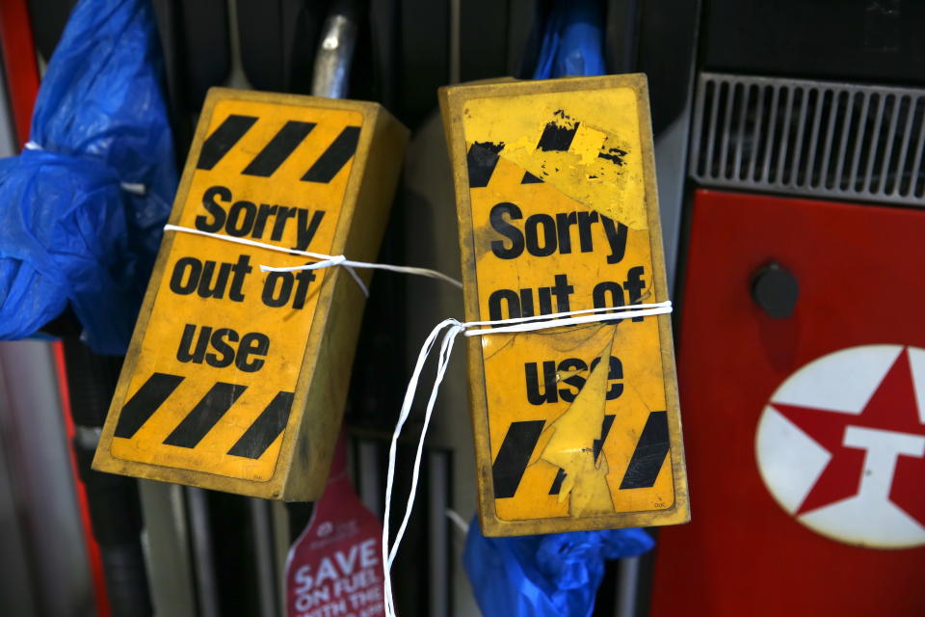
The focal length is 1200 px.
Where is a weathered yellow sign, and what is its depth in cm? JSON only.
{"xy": [564, 260], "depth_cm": 61.6}
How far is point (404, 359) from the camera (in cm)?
78.6
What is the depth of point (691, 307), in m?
0.719
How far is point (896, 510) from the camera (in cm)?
72.1
